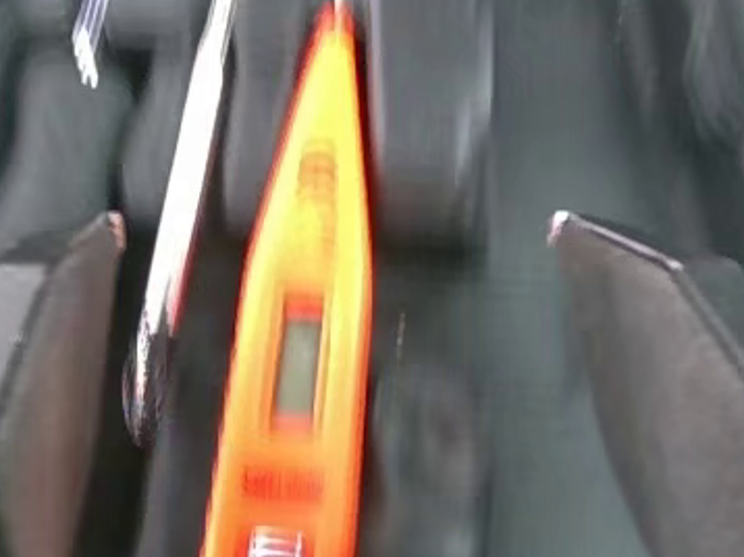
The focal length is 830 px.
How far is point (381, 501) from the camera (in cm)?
10.1
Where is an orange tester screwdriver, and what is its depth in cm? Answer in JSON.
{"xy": [279, 539], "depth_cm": 9.4}
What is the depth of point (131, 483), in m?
0.11
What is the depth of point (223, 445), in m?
0.10
